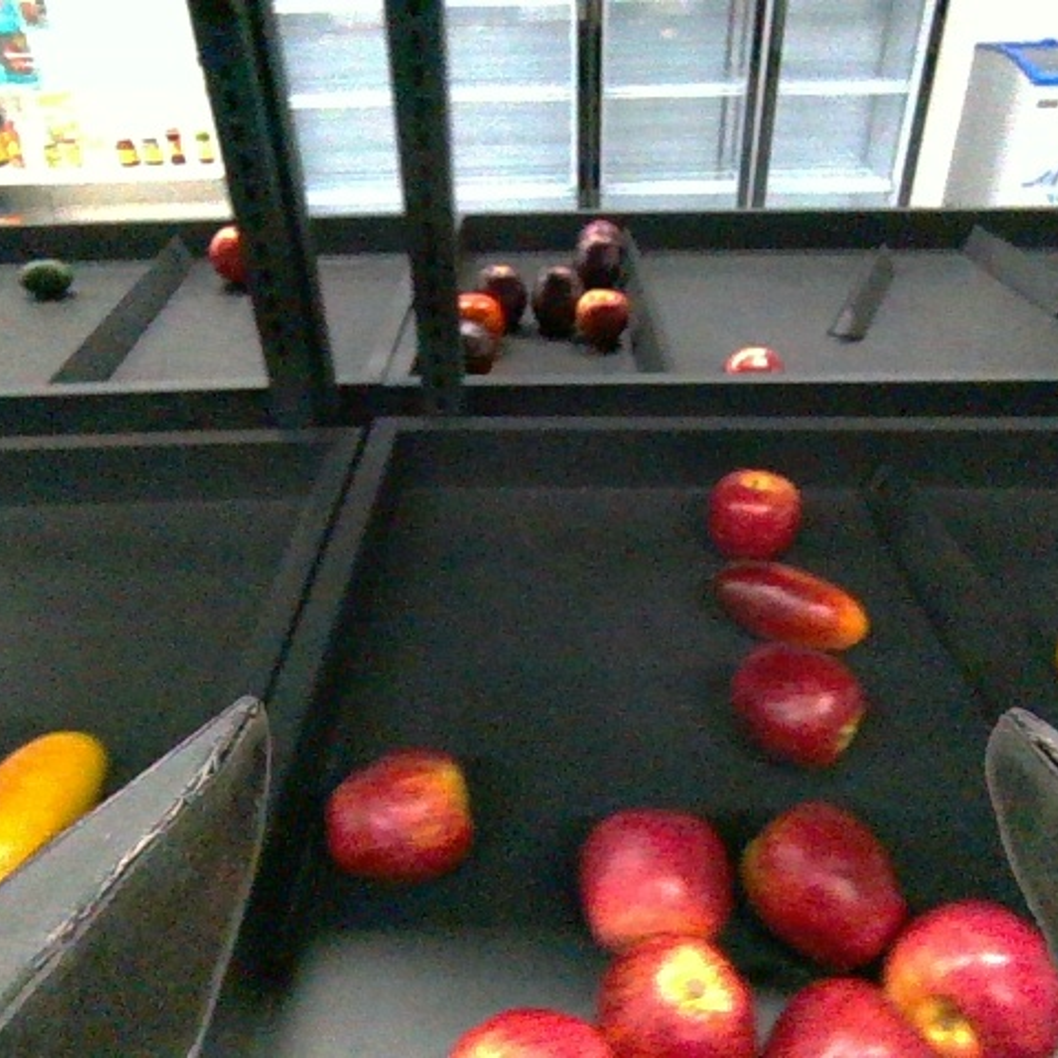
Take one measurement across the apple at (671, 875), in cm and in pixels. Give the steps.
True size ≈ 8.6 cm
Opposite edges: (581, 891), (729, 866)
Size in the image = √((729 - 581)² + (891 - 866)²) = 150 px
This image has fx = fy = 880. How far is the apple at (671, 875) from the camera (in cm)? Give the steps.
Distance = focal length × true size / size in the image = 880 × 8.6 / 150 = 50.5 cm
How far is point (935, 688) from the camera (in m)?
0.68
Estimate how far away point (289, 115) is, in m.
0.77
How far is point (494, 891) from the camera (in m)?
0.54
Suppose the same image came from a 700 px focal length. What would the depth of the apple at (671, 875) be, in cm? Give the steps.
Distance = focal length × true size / size in the image = 700 × 8.6 / 150 = 40.1 cm
